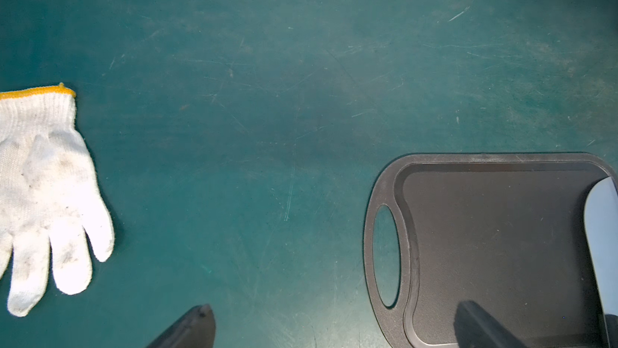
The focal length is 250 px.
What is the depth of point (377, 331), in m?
0.25
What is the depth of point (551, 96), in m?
0.32
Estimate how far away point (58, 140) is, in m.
0.25
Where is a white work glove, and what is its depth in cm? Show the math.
Position in the image: (42, 200)
Edges: (47, 86), (47, 280)
Apparent size = 280 - 86 = 194 px
Physical size ~ 18.2 cm
Depth = focal length * physical size / apparent size = 250 * 18.2 / 194 = 23.5 cm
